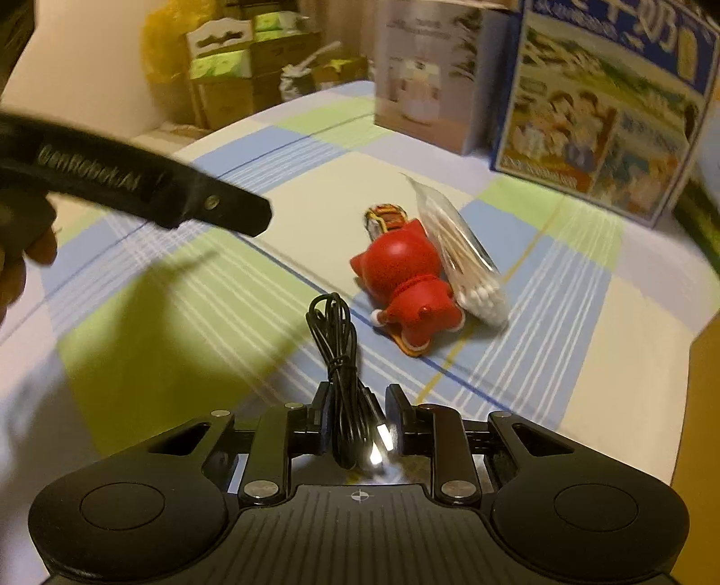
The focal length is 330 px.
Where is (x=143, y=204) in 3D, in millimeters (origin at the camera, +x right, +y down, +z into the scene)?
(-67, -33, 86)

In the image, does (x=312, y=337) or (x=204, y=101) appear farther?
(x=204, y=101)

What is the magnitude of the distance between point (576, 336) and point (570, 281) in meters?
0.05

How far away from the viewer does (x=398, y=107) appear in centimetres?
35.5

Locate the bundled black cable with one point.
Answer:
[340, 360]

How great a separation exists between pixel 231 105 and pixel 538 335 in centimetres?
116.8

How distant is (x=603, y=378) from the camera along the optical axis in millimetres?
170

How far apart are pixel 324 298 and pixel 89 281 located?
205 mm

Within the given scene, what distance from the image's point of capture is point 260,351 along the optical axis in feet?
0.60

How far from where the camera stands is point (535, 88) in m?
0.24

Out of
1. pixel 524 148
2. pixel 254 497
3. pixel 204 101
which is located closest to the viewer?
pixel 254 497

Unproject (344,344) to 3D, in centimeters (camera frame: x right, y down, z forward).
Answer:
(-0.8, 1.6, 17.0)

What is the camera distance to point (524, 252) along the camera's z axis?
9.51 inches

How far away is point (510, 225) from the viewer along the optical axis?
0.26 m

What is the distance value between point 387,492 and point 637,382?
0.699ft

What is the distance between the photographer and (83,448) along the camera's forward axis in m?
0.13

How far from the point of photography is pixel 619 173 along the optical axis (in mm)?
258
